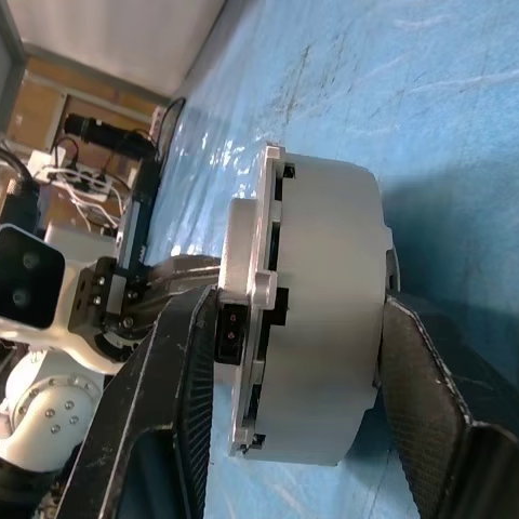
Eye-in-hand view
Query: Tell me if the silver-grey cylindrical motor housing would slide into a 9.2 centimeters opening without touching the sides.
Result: yes
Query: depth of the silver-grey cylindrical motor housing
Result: 9.8 centimeters
